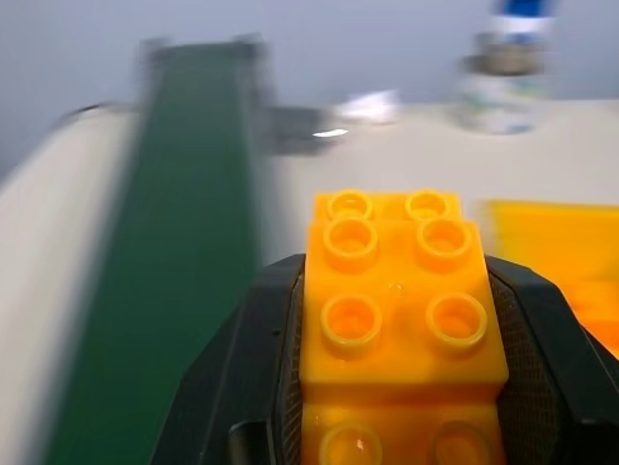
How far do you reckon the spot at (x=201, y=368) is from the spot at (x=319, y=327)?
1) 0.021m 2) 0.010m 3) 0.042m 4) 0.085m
1
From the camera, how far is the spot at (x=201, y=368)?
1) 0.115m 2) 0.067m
2
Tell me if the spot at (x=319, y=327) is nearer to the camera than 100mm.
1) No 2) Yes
2
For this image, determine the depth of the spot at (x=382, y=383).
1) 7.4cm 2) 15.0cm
1
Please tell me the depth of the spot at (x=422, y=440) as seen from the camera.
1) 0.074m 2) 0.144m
1
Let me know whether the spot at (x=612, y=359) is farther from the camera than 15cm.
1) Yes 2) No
2
